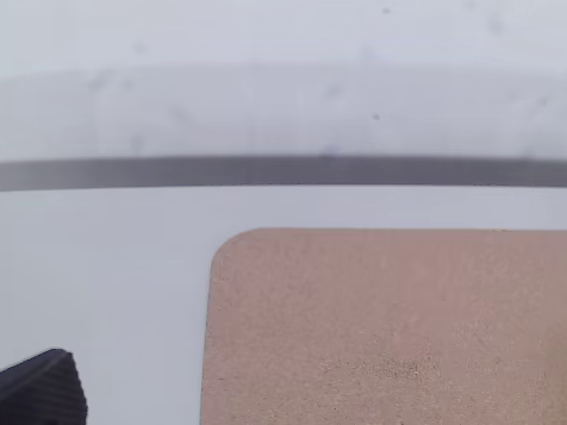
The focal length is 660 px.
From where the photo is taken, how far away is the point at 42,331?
0.425 meters

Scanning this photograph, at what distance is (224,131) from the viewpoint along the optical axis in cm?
76.5

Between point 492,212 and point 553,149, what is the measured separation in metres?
0.309

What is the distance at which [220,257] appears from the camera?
1.531ft

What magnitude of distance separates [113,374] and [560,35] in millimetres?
552

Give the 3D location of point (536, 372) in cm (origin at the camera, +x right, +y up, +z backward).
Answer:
(16.4, -10.4, -39.5)

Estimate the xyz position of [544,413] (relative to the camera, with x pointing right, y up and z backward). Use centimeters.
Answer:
(16.4, -12.8, -37.4)

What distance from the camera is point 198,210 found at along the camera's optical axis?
0.498 meters

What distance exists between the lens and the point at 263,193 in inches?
20.05

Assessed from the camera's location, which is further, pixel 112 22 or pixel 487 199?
pixel 112 22

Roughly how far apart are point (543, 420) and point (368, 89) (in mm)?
434

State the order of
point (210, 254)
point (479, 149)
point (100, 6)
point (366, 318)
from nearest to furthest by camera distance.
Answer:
point (366, 318)
point (210, 254)
point (100, 6)
point (479, 149)

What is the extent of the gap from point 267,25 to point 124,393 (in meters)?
0.415

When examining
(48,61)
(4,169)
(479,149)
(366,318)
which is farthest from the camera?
(4,169)

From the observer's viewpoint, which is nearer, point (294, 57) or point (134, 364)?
point (134, 364)

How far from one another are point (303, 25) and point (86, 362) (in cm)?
41.1

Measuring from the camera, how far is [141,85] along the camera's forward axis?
724 mm

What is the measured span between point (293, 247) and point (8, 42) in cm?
46.5

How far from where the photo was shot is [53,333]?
16.70 inches

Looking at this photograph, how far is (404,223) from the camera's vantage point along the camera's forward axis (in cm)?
48.5

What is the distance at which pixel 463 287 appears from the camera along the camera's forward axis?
1.455ft

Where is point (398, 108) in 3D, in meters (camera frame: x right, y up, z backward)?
(0.127, 0.116, -0.721)
